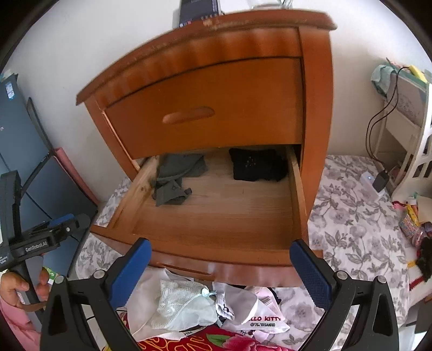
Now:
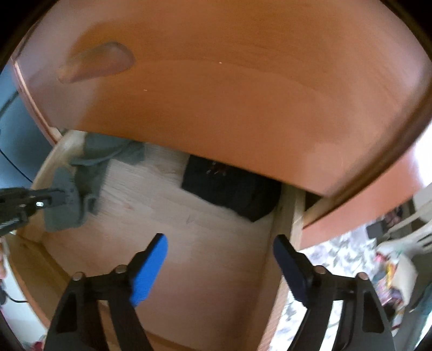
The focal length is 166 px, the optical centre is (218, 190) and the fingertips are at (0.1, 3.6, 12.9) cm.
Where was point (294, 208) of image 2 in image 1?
[292, 164]
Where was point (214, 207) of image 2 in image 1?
[255, 182]
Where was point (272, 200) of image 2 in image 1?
[284, 169]
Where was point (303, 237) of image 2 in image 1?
[302, 182]
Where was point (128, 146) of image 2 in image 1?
[194, 166]
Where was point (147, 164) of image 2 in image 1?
[208, 174]
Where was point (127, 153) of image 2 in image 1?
[194, 169]
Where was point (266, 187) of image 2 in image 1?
[278, 163]
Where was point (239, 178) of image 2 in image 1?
[262, 162]
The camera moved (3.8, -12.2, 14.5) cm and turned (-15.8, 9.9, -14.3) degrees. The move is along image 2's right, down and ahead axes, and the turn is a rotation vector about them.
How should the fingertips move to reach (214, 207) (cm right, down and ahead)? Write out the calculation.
Same point in image 1: (255, 182)
Lens distortion: small
Corrected for the turn = (255, 182) rotated by (15.8, -9.9, 14.3) degrees = (233, 142)
Parallax in y = 142 − 207 = -65 px
Pixels from centre = 142 − 190 = -48 px
Depth = (focal length × move down − pixels from centre × move ahead) / parallax = (166 × (-12.2) − (-48) × 14.5) / (-65) = (-2025.2 − (-696)) / (-65) = -1329.2 / (-65) = 20.4 cm
Right of the camera = (x − centre x) × depth / focal length = (214 − 218) × 20.4 / 166 = -0.5 cm
Down from the camera = (y − centre y) × depth / focal length = (207 − 190) × 20.4 / 166 = 2.1 cm
From the fingertips = (right, down, depth) − fingertips = (-0.5, 2.1, 20.4) − (0.1, 3.6, 12.9) = (-0.6, -1.5, 7.5) cm
Between the fingers? no
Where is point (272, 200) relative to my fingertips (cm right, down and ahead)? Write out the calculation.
Same point in image 1: (284, 169)
Lens distortion: small
Corrected for the turn = (284, 169) rotated by (15.8, -9.9, 14.3) degrees = (264, 137)
Parallax in y = 137 − 200 = -63 px
Pixels from centre = 137 − 190 = -53 px
Depth = (focal length × move down − pixels from centre × move ahead) / parallax = (166 × (-12.2) − (-53) × 14.5) / (-63) = (-2025.2 − (-768.5)) / (-63) = -1256.7 / (-63) = 19.9 cm
Right of the camera = (x − centre x) × depth / focal length = (272 − 218) × 19.9 / 166 = 6.5 cm
Down from the camera = (y − centre y) × depth / focal length = (200 − 190) × 19.9 / 166 = 1.2 cm
From the fingertips = (right, down, depth) − fingertips = (6.5, 1.2, 19.9) − (0.1, 3.6, 12.9) = (6.4, -2.4, 7.0) cm
Between the fingers? no
